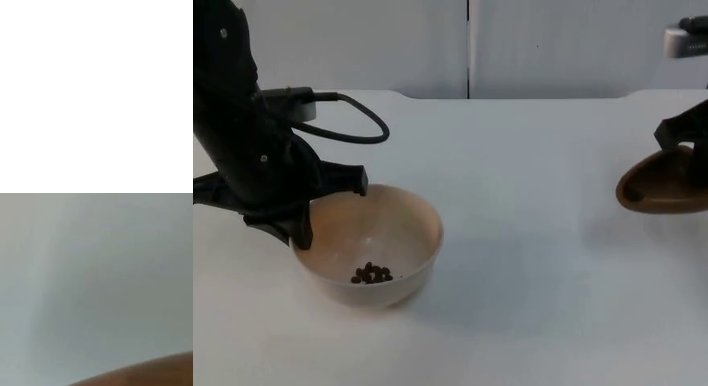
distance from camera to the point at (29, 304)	0.228 meters.
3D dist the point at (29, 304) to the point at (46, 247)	0.025 meters.
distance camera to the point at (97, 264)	0.227 meters.
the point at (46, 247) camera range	0.230 meters.
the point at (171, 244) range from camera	0.224 meters.
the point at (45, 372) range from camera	0.225 meters.
